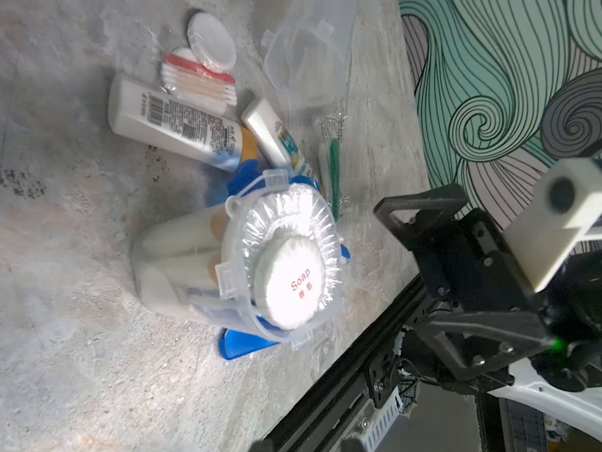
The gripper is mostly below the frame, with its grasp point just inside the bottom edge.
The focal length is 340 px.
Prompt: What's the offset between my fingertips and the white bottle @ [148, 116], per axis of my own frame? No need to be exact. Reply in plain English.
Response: 11 cm left, 6 cm up and 19 cm forward in the hand's frame.

